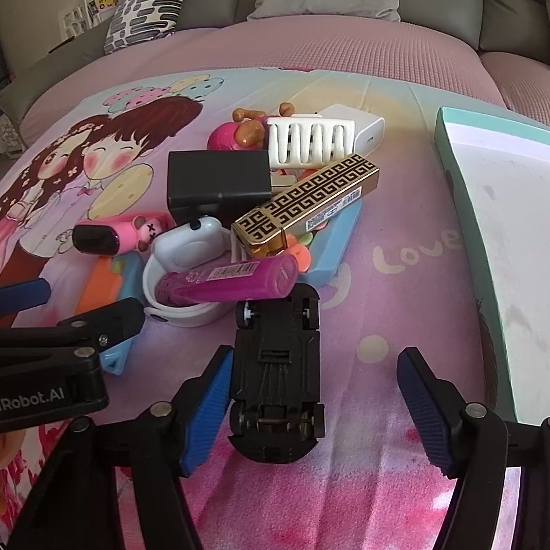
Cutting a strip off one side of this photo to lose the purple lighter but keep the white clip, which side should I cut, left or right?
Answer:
left
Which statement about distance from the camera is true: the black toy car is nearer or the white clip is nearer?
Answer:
the black toy car is nearer
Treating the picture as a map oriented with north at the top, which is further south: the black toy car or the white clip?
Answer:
the black toy car
